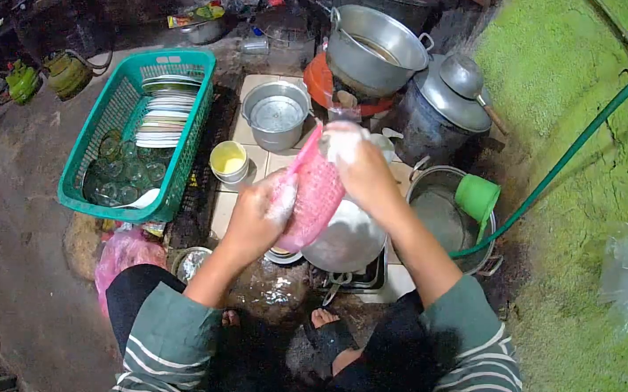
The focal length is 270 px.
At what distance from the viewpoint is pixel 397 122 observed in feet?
3.171

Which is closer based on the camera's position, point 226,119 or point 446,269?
point 446,269

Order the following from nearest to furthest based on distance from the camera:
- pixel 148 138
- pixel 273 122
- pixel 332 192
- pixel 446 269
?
pixel 446 269 → pixel 332 192 → pixel 148 138 → pixel 273 122

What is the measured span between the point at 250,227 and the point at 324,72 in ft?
2.597

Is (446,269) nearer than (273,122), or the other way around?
(446,269)

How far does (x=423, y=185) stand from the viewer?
2.878 ft

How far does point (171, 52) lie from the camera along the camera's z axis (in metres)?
0.781

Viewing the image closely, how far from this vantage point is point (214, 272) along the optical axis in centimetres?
29.6

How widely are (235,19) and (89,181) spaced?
1051 millimetres

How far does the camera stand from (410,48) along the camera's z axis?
0.747 m

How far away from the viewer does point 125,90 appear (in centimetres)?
76.7

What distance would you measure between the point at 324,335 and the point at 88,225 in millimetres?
922

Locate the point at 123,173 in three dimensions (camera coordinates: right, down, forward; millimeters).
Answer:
(-577, -78, 681)

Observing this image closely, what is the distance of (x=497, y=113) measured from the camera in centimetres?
77.2

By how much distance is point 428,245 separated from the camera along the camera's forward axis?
0.288 metres

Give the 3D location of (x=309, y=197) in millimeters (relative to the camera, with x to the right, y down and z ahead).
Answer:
(-5, 2, 329)

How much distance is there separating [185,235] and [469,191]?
914 mm

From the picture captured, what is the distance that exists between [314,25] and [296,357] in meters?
1.382

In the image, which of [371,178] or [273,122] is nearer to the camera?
[371,178]

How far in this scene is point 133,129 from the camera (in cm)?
74.5

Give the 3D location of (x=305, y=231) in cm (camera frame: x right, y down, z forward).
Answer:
(-1.0, 4.4, 34.2)

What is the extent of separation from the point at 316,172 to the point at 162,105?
27.43 inches

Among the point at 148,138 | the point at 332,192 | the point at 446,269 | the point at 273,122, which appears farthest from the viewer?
the point at 273,122
